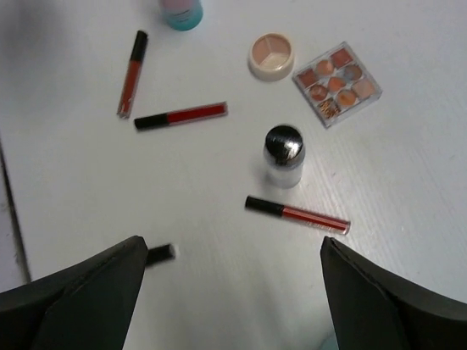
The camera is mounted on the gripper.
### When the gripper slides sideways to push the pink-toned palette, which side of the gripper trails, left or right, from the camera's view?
left

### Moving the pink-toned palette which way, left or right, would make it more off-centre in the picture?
right

